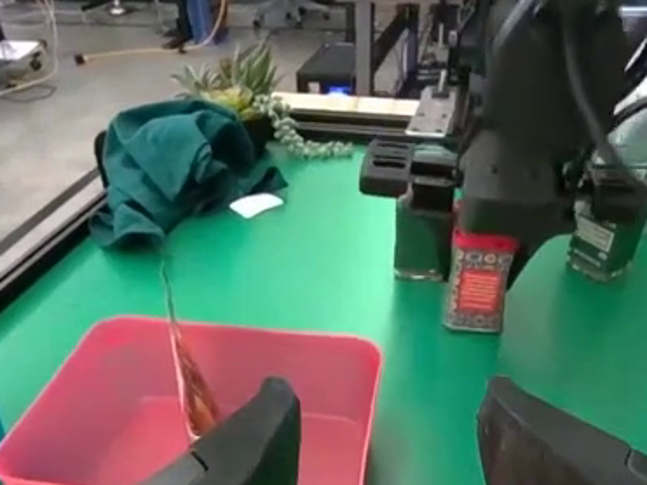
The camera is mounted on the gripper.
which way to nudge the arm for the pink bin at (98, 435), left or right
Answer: left
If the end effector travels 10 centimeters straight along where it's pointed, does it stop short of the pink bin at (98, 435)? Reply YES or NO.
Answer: YES
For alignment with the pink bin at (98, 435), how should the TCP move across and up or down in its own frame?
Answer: 16.1 centimeters to the left; 14.2 centimeters down
